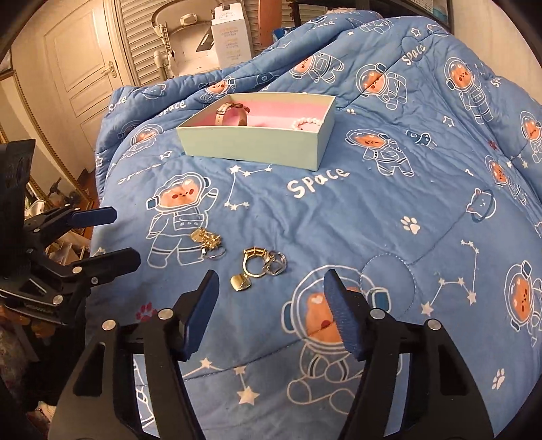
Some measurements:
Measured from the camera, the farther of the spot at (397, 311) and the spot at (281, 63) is the spot at (281, 63).
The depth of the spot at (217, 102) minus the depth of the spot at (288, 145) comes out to 10.1 cm.
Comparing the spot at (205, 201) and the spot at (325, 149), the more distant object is the spot at (325, 149).
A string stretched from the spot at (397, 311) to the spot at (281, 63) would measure 48.3 cm.
